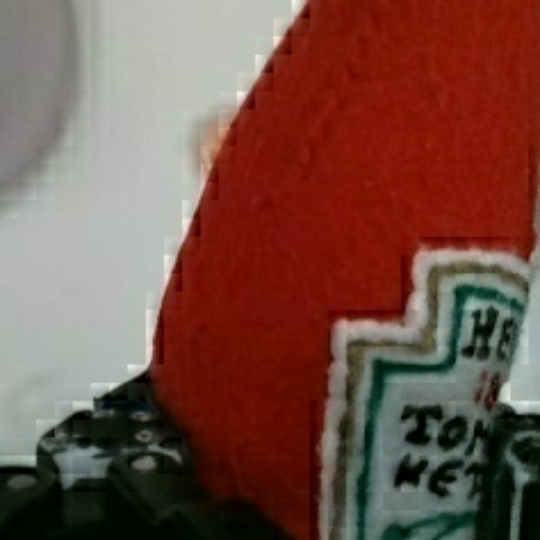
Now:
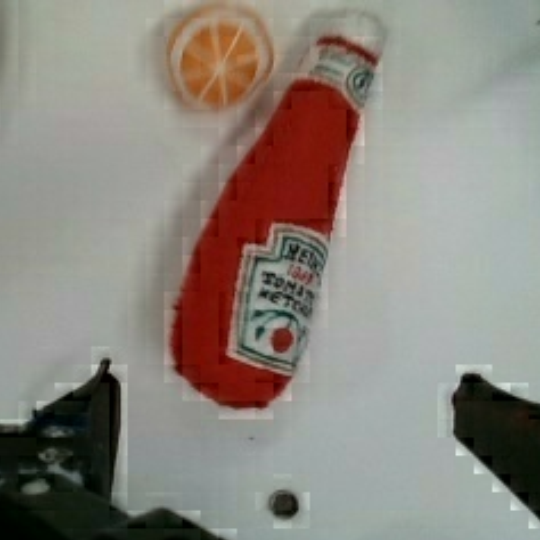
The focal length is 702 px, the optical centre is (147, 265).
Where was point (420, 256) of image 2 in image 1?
hidden
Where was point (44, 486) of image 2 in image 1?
on the gripper
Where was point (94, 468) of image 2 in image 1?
on the gripper
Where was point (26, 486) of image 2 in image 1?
on the gripper
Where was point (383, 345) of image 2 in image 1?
hidden
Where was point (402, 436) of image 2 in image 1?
hidden
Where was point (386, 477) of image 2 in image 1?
hidden
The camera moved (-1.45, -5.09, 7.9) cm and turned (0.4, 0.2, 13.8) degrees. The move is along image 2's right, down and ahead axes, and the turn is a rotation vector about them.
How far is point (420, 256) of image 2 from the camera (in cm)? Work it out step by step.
Match in image 1: hidden, so can't triangulate
Depth ≈ 36.9 cm
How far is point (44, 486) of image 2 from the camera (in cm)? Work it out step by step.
Match in image 1: it moves with the camera, so can't triangulate
Depth ≈ 10.2 cm
